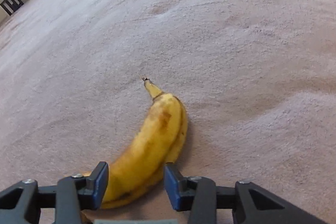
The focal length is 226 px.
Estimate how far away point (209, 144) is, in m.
0.181
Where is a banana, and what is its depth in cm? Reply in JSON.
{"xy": [150, 149], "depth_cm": 17.2}
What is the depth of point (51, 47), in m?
0.485
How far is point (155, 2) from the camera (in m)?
0.362
